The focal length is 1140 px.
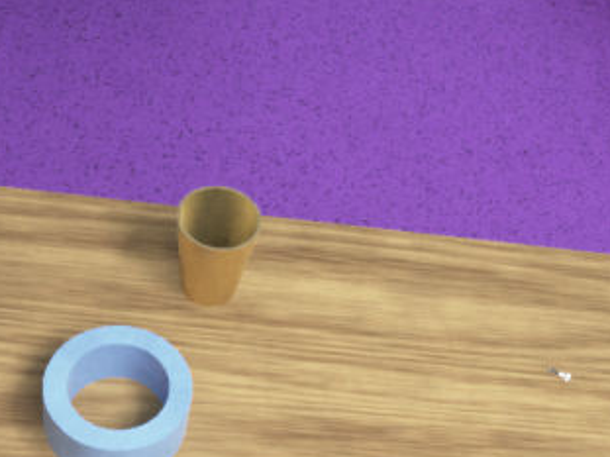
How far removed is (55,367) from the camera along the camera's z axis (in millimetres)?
858

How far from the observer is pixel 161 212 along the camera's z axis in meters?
1.034

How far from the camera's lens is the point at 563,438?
3.120 ft

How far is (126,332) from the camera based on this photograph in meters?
0.889

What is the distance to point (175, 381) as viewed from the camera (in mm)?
868

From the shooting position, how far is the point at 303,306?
39.12 inches

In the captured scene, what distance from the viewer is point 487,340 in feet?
3.295
